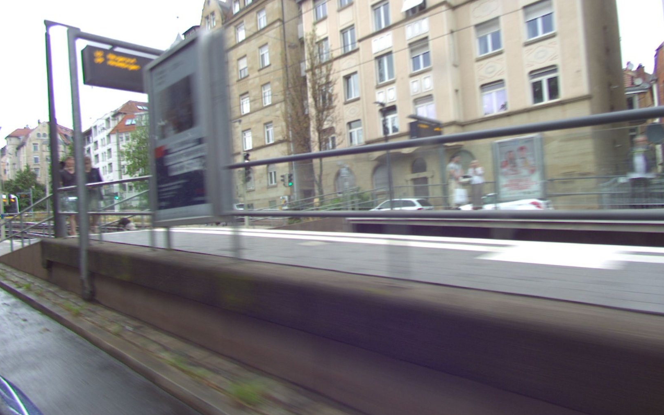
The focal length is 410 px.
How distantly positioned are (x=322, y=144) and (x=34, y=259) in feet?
26.9

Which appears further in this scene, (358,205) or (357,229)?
(357,229)

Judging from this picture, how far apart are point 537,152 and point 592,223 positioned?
333 centimetres

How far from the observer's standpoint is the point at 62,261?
713 cm

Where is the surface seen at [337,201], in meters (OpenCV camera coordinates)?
(0.04, -0.04, 2.87)

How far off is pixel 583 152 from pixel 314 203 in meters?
20.1

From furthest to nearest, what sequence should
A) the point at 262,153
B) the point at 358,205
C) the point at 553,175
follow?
the point at 553,175 → the point at 262,153 → the point at 358,205

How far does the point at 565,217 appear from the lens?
9.45 metres

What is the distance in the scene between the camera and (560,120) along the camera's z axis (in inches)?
771

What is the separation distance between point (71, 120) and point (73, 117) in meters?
0.07

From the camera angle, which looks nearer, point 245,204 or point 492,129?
point 245,204

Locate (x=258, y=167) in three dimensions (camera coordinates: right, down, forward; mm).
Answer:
(-616, -327, 3420)

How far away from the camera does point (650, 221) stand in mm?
8247

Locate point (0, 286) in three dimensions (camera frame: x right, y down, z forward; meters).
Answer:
(-6.25, 1.43, 7.91)

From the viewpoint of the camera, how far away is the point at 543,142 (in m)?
11.8

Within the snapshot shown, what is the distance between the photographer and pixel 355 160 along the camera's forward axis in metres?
2.76

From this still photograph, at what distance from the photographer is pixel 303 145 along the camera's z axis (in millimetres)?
3088

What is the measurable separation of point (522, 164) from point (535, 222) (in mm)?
2869

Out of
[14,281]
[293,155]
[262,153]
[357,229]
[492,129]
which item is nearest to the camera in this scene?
[293,155]

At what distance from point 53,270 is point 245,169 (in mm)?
5889

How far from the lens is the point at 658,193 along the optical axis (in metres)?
1.65

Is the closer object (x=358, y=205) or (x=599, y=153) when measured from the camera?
(x=358, y=205)

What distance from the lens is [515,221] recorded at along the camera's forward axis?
10.3 metres
